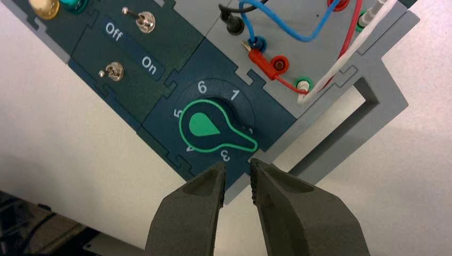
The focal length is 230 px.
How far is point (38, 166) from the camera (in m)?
0.405
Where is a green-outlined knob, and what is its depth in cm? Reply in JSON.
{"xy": [209, 133], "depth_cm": 18.5}
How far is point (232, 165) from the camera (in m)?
0.204
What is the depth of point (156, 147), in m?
0.222
